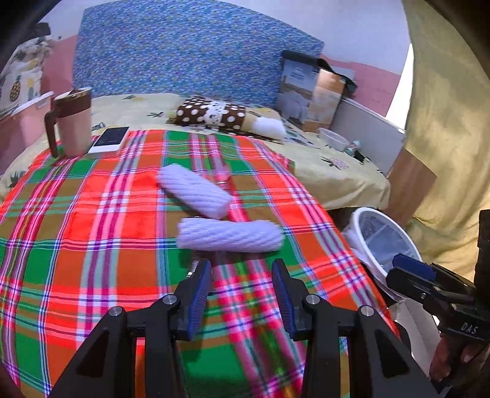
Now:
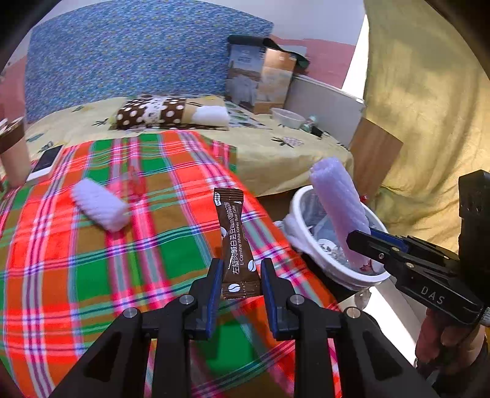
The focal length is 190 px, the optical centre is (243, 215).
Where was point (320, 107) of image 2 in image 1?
[364, 133]
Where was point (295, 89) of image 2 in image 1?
[342, 111]
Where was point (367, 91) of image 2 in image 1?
[409, 122]
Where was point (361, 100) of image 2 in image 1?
[403, 130]
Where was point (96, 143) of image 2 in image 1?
[170, 132]
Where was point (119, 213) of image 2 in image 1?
[227, 204]
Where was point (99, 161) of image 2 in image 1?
[176, 151]
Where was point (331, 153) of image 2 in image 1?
[372, 179]
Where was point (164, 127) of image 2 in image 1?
[224, 130]
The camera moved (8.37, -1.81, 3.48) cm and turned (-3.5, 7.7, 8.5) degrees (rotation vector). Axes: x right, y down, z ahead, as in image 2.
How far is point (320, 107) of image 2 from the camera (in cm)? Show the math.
In image 1: (364, 133)
Lens distortion: too large to triangulate
Depth ≈ 104.6 cm
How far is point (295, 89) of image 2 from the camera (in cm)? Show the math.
In image 1: (342, 111)
Lens distortion: too large to triangulate
Depth ≈ 114.4 cm
